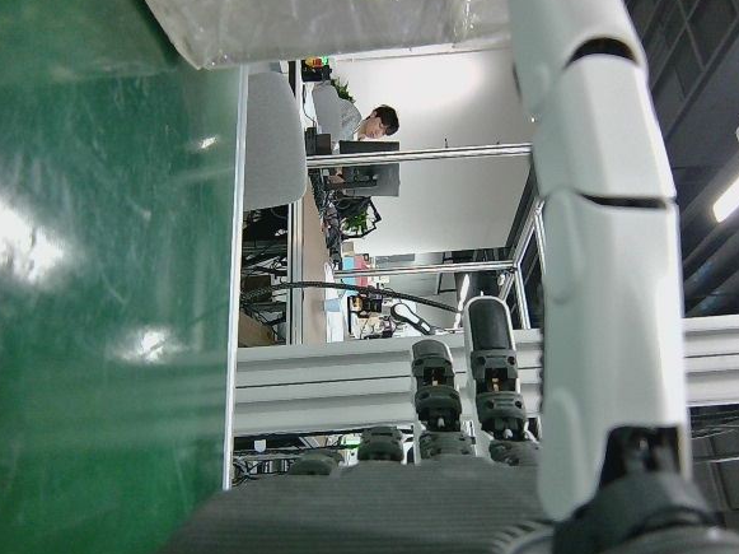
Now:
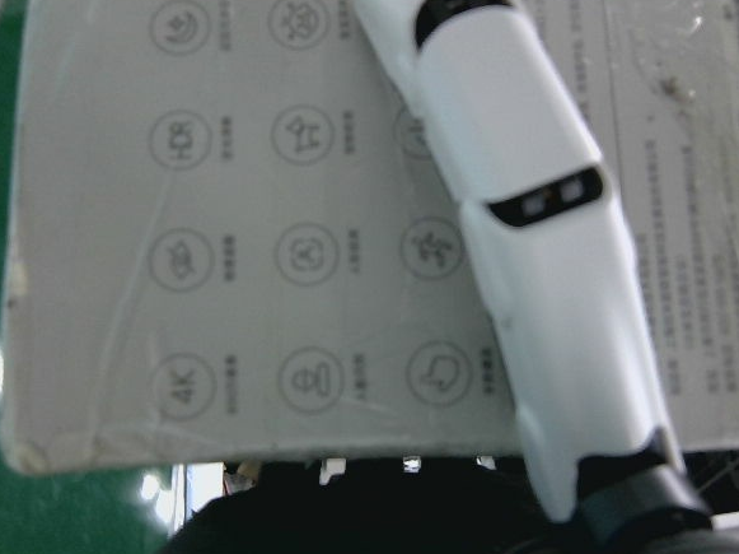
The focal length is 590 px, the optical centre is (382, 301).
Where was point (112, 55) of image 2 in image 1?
out of view
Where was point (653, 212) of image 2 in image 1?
out of view
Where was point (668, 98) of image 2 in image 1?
out of view
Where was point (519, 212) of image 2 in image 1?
moved
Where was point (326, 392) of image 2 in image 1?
out of view
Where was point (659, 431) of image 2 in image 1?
on the gripper
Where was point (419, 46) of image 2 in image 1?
moved
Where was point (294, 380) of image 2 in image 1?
out of view
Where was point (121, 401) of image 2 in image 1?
out of view
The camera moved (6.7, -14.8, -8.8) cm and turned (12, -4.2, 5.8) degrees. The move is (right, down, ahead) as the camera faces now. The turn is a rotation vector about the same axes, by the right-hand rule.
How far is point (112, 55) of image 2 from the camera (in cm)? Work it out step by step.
Match in image 1: out of view, so can't triangulate
Depth ≈ 11.8 cm
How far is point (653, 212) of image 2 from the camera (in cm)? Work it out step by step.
Match in image 1: out of view, so can't triangulate
Depth ≈ 11.1 cm
